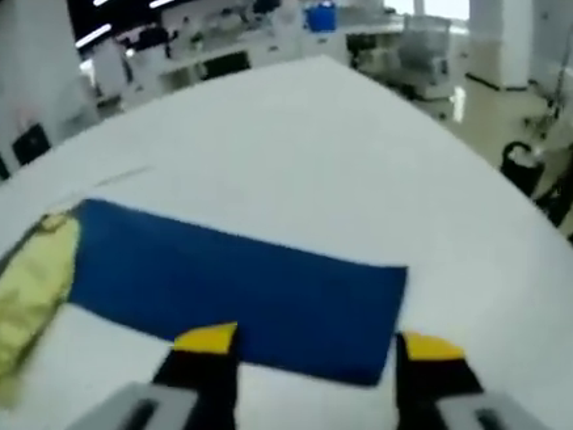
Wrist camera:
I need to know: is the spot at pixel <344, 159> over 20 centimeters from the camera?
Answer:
yes
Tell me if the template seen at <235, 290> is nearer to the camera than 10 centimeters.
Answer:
no
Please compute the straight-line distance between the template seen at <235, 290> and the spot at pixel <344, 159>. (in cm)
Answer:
19.5 centimeters
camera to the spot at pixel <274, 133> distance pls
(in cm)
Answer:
40.3 centimeters
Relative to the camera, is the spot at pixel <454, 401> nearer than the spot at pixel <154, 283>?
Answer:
yes
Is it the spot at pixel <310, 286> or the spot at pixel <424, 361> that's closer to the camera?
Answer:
the spot at pixel <424, 361>
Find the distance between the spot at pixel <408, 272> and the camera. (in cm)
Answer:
18.2 centimeters
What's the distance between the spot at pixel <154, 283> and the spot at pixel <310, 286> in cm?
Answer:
13.7 centimeters
